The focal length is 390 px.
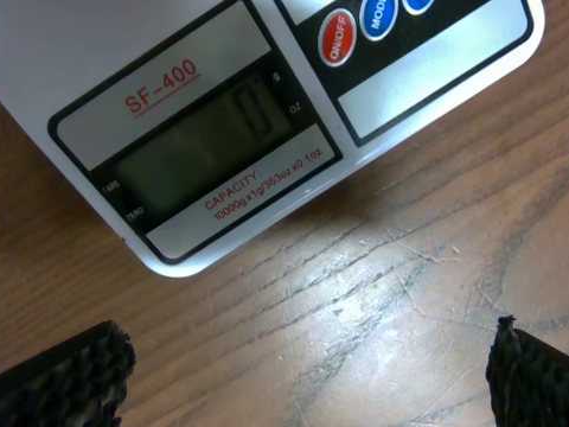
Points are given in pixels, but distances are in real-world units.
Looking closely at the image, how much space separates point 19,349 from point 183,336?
0.061 meters

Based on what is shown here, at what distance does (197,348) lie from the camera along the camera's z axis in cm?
15.4

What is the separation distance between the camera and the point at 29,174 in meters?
0.138

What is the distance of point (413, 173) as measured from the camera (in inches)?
5.54

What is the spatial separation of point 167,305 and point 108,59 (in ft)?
0.286

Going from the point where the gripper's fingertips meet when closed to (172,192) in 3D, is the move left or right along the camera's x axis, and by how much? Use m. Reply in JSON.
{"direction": "left", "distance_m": 0.041}

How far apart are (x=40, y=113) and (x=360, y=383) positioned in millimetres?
149

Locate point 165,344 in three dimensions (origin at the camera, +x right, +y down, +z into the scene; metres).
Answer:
(-0.046, 0.051, 0.153)

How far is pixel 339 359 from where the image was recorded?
15.7 centimetres

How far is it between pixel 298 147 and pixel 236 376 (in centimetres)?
9.7

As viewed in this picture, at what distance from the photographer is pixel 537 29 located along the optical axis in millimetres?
116

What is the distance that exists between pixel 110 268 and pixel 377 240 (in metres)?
0.100

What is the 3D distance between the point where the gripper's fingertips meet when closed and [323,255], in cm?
5.6

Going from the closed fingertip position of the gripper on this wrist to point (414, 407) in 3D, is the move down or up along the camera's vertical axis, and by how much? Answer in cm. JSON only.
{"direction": "down", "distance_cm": 5.1}

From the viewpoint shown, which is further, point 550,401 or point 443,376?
point 443,376

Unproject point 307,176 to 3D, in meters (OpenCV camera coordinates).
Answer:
(0.008, -0.012, 0.125)

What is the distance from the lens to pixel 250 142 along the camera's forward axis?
12.0 centimetres

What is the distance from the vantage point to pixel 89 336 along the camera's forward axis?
3.42 inches

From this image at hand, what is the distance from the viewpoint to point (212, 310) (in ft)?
0.495

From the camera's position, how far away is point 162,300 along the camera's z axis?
149mm

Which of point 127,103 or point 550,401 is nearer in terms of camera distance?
point 550,401

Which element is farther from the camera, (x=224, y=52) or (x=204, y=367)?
(x=204, y=367)

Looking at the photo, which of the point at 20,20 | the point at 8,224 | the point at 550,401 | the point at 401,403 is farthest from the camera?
the point at 401,403

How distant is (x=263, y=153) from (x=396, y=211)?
57 mm

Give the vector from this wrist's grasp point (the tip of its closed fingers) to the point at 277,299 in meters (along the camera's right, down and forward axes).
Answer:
(-0.009, 0.000, 0.056)

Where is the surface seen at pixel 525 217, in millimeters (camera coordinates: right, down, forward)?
(96, 2, 146)

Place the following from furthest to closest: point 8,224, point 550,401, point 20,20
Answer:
point 8,224 → point 20,20 → point 550,401
